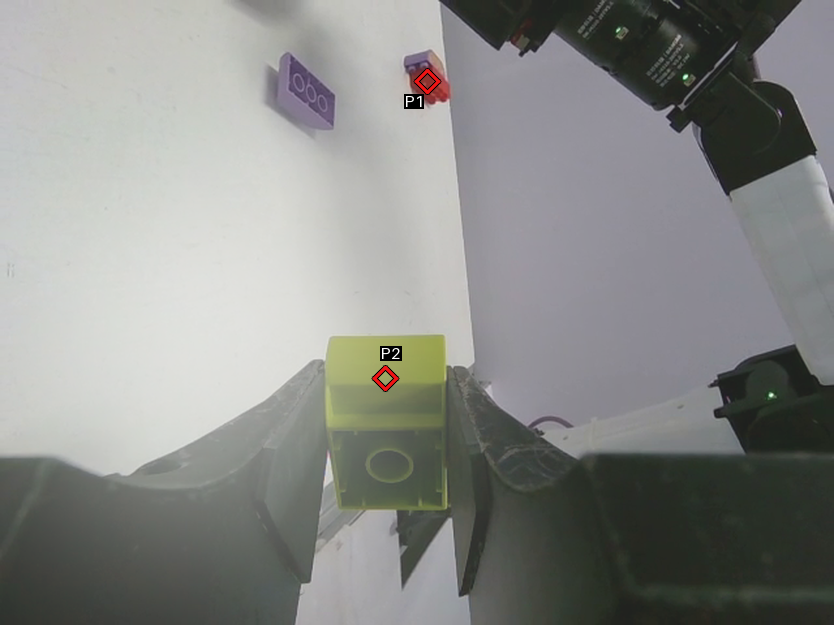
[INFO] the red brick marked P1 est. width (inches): 1.7
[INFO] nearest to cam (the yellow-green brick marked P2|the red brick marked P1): yellow-green brick
